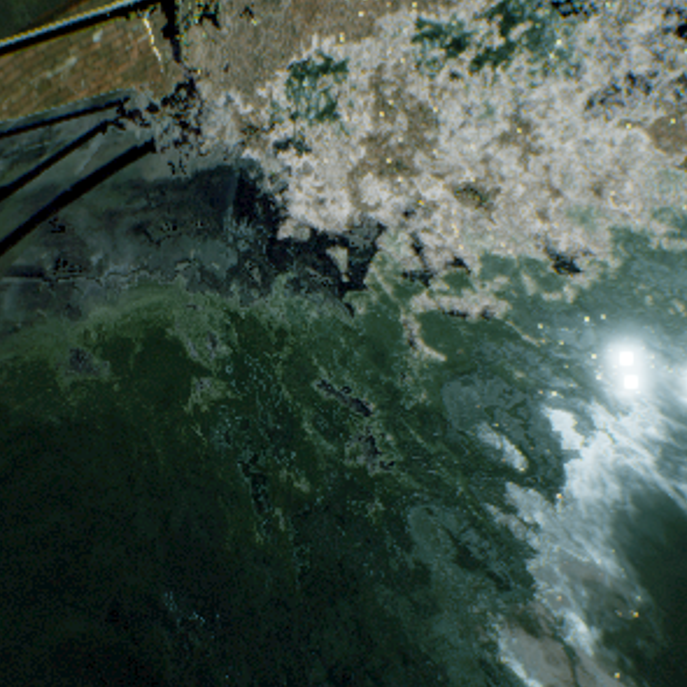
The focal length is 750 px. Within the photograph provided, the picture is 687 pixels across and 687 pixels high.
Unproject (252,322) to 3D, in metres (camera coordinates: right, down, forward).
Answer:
(-0.23, -0.05, 1.83)

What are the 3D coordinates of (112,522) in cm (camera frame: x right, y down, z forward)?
(-38, 30, 117)

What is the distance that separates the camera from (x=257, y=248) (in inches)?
84.8

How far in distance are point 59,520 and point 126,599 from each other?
0.23 m

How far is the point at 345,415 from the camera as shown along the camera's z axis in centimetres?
146

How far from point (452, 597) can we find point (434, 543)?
0.33 ft

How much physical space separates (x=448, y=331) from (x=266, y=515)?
55cm

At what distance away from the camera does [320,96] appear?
10.6m

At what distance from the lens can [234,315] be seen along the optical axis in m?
1.78

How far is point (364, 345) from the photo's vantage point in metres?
1.61

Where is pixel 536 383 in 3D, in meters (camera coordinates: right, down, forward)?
(0.33, 0.08, 1.42)

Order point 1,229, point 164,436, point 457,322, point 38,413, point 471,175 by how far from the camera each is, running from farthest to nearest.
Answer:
point 471,175 > point 1,229 > point 457,322 > point 38,413 > point 164,436

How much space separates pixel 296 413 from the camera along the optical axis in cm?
149

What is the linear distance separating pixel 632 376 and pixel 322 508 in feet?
1.88

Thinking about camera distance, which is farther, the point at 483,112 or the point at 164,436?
the point at 483,112

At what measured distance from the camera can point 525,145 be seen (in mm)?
2631

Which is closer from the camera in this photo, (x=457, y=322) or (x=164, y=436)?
(x=164, y=436)

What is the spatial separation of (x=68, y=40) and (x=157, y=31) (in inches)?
46.4

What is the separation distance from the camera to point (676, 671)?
965 mm

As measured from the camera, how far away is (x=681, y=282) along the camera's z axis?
1553 mm

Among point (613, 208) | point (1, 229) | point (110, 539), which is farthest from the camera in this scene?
point (1, 229)

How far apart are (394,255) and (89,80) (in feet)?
27.2

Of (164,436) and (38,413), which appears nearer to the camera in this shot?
(164,436)
